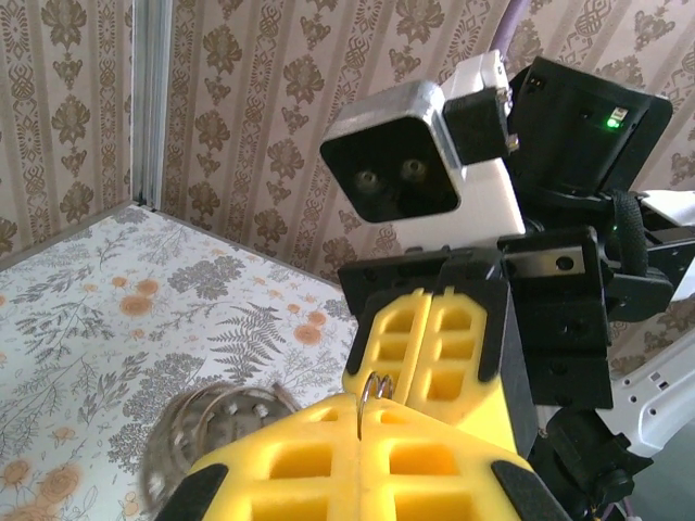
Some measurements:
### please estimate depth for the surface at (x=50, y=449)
15.6 in

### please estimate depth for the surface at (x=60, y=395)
17.3 in

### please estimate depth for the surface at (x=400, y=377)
5.1 in

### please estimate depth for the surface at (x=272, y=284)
27.3 in

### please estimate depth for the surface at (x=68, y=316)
20.7 in

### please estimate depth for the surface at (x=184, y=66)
27.6 in

